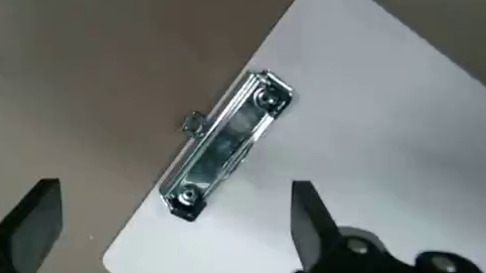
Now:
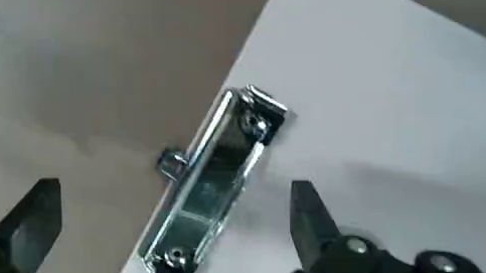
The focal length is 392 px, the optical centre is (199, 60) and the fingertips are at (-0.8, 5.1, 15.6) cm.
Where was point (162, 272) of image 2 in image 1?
[176, 207]
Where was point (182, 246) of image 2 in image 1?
[194, 188]
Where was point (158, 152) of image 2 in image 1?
[182, 115]
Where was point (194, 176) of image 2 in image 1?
[212, 135]
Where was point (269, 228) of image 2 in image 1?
[273, 179]
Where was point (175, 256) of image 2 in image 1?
[188, 195]
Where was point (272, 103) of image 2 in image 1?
[281, 85]
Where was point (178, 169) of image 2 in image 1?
[199, 129]
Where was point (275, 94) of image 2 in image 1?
[284, 78]
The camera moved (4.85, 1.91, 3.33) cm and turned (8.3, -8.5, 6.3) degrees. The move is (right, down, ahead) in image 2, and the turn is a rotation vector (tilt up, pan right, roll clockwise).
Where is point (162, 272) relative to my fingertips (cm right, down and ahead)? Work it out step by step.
Match in image 1: (176, 207)
Lens distortion: small
With the camera's turn undone = (176, 207) rotated by (-8.3, 8.5, -6.3) degrees = (256, 276)
Parallax in x = 256 − 162 = 94 px
Pixels from centre = 256 − 199 = 57 px
Depth = (focal length × move right − pixels from centre × move ahead) ÷ parallax = (392 × 4.85 − 57 × 3.33) ÷ 94 = (1901.2 − 189.81) ÷ 94 = 1711.39 ÷ 94 = 18.2 cm
Right of the camera ≈ -1.7 cm
Down from the camera ≈ 10.0 cm
Offset = (right, down, depth) − fingertips = (-1.7, 10.0, 18.2) − (-0.8, 5.1, 15.6) = (-0.9, 4.9, 2.6) cm
If I closed now, would that point be between the fingertips? no
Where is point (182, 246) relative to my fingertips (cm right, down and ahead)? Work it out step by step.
Match in image 1: (194, 188)
Lens distortion: small
With the camera's turn undone = (194, 188) rotated by (-8.3, 8.5, -6.3) degrees = (272, 253)
Parallax in x = 272 − 182 = 90 px
Pixels from centre = 272 − 199 = 73 px
Depth = (focal length × move right − pixels from centre × move ahead) ÷ parallax = (392 × 4.85 − 73 × 3.33) ÷ 90 = (1901.2 − 243.09) ÷ 90 = 1658.11 ÷ 90 = 18.4 cm
Right of the camera = (x − centre x) × depth ÷ focal length = (182 − 199) × 18.4 ÷ 392 = -0.8 cm
Down from the camera = (y − centre y) × depth ÷ focal length = (246 − 60) × 18.4 ÷ 392 = 8.7 cm
Offset = (right, down, depth) − fingertips = (-0.8, 8.7, 18.4) − (-0.8, 5.1, 15.6) = (0.0, 3.6, 2.8) cm
If I closed now, would that point be between the fingertips? no
